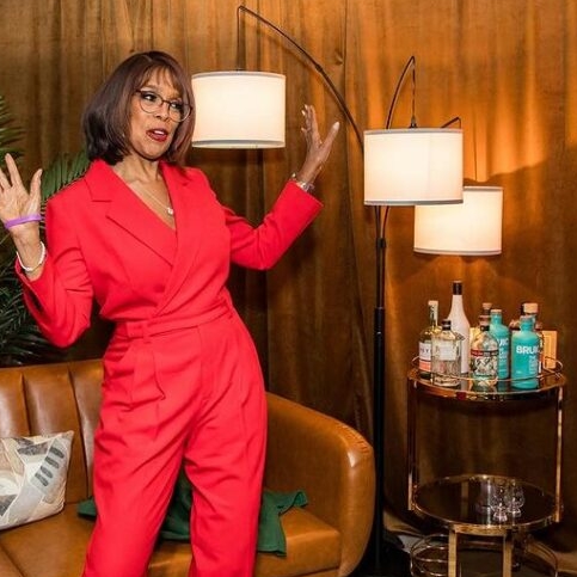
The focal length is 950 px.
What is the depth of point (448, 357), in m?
3.29
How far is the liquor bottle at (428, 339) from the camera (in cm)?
337.5
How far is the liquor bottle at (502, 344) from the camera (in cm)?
331.1
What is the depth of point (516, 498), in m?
3.31
